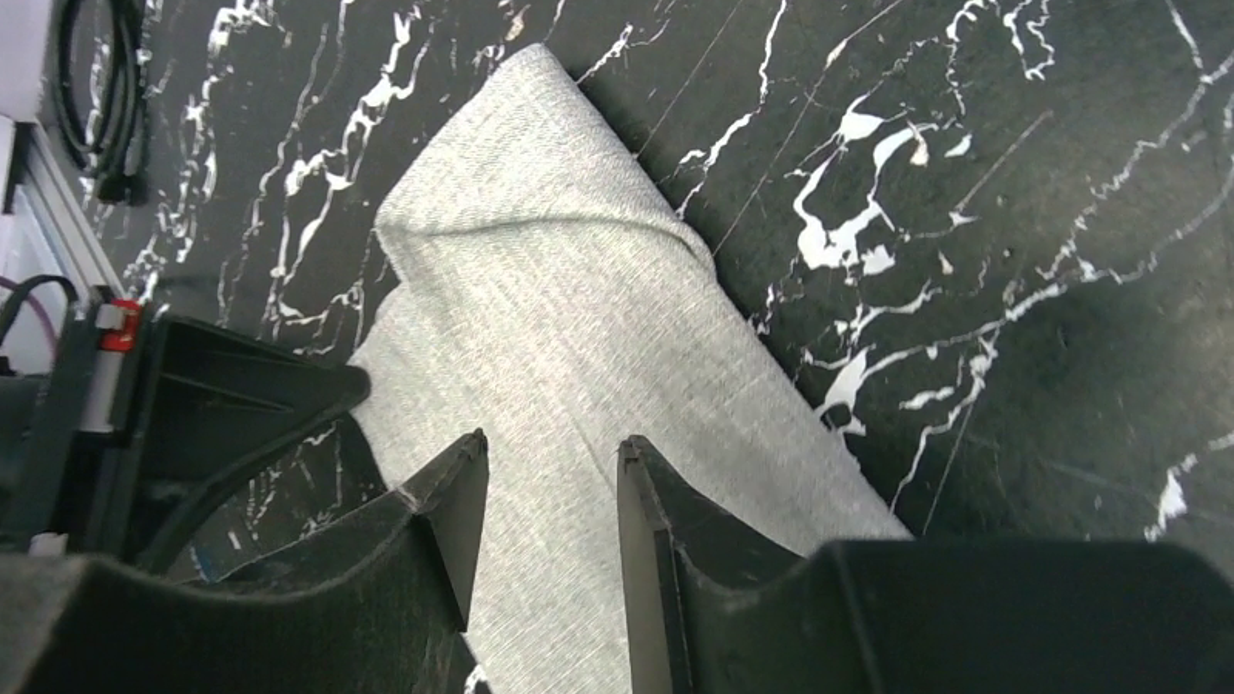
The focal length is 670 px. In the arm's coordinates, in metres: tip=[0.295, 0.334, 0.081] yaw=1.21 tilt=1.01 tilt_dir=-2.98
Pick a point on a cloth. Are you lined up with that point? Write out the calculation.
Cloth: pixel (563, 338)
Where the gripper would land if lowered straight down: (669, 421)
Gap right in the picture: about -0.038 m
Gap up in the picture: about 0.024 m
Picture right, in the arm's axes = (cos(yaw), sin(yaw)) = (cos(1.21), sin(1.21)) = (0.353, 0.936)
Picture up, in the arm's axes = (-sin(yaw), cos(yaw)) = (-0.936, 0.353)
Move = gap right * picture right + gap up * picture up = -0.038 * (0.353, 0.936) + 0.024 * (-0.936, 0.353) = (-0.036, -0.027) m
Goal = tip + move = (0.295, 0.334) + (-0.036, -0.027) = (0.259, 0.307) m
Distance to move = sqrt((-0.036)^2 + (-0.027)^2) = 0.045 m
Lined up (within 0.02 m)? 0.045 >= 0.02, so no
